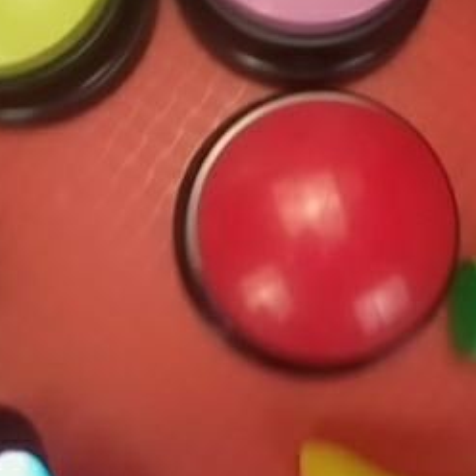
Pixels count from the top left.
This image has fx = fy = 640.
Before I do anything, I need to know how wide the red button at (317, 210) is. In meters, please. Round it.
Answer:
Somewhere near 0.07 m.
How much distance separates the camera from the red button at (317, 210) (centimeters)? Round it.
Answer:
Approximately 16 cm.
